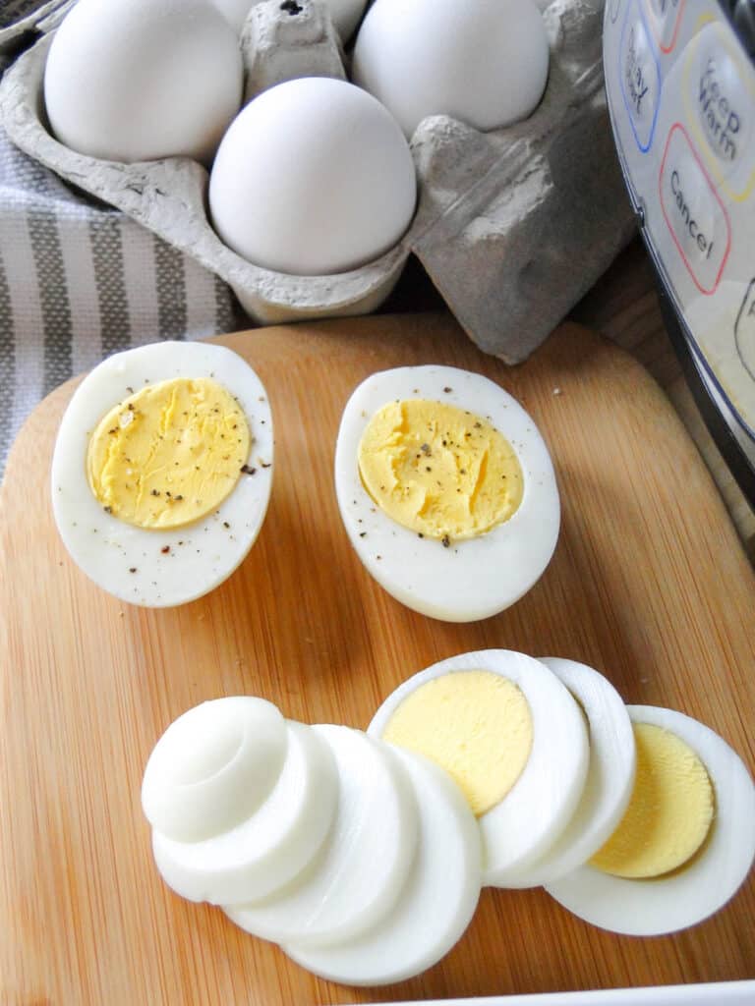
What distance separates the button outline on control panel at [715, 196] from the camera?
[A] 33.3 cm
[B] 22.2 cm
[B]
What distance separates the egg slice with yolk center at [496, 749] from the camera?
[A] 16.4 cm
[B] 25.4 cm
[B]
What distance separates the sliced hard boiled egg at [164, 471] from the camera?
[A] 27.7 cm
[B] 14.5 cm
[A]
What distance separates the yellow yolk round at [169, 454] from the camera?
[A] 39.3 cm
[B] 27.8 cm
[B]
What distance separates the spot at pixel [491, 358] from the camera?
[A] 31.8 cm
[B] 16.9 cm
[A]
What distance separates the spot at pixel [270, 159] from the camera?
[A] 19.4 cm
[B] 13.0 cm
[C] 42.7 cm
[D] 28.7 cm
[D]
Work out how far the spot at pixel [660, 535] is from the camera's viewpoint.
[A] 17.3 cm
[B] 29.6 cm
[B]
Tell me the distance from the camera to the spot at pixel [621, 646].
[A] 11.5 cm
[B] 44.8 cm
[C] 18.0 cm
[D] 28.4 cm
[D]
